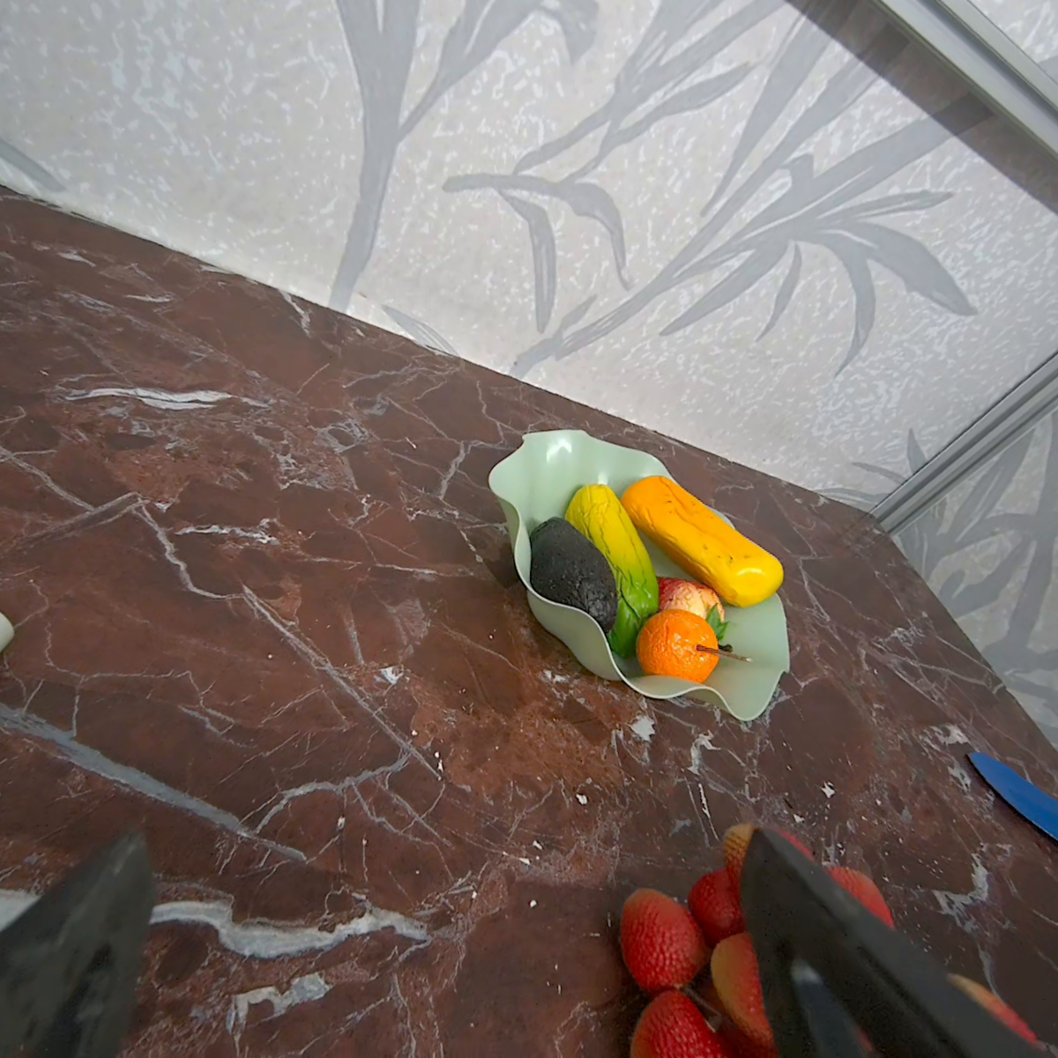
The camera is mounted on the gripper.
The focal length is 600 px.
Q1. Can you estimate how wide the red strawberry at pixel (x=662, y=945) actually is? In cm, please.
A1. Somewhere near 3 cm.

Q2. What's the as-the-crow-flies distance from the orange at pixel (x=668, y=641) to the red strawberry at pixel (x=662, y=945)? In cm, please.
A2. Looks like 16 cm.

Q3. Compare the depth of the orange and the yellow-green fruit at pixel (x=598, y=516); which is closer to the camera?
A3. The orange is closer.

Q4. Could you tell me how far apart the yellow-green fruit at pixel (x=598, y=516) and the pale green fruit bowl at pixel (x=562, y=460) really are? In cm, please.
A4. It's about 5 cm.

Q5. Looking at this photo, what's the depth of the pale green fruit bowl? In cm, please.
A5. It's about 46 cm away.

